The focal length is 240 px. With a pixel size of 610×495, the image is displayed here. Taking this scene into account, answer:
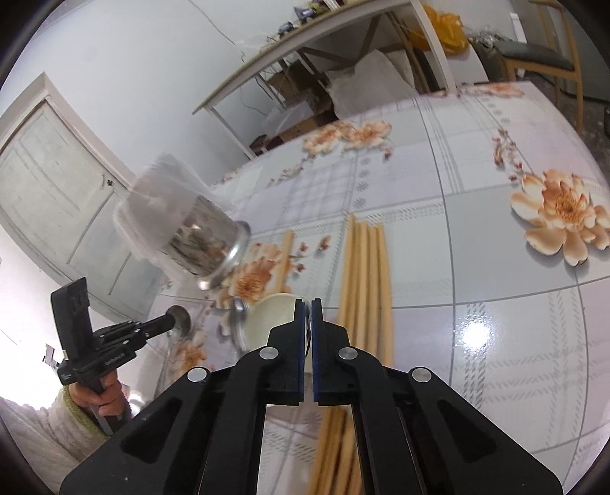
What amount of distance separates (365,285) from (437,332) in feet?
0.20

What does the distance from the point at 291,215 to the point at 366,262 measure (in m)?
0.13

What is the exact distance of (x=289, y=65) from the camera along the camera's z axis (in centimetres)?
132.6

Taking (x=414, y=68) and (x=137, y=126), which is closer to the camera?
(x=414, y=68)

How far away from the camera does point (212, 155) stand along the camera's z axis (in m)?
1.58

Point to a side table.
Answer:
(321, 30)

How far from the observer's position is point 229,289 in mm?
262

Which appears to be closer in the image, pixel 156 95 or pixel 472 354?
pixel 472 354

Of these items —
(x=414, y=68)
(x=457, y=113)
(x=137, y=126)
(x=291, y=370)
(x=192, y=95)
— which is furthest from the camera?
(x=192, y=95)

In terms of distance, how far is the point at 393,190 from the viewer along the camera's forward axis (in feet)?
0.69

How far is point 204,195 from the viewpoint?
0.25 metres

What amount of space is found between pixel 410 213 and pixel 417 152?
0.09 meters

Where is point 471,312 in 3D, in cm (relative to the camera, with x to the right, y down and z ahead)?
(9.7, 3.8, 11.5)

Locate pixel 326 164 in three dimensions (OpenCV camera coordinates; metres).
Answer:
(0.020, -0.118, 0.306)

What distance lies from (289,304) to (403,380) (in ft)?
0.37

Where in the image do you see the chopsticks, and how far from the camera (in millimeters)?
[365, 266], 174 millimeters

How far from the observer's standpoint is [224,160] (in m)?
1.67

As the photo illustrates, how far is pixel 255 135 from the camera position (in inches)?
74.50

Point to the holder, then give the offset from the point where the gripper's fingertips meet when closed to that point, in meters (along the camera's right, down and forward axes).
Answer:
[206, 244], offset (-0.127, -0.044, 0.132)

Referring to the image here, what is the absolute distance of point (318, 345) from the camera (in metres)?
0.09
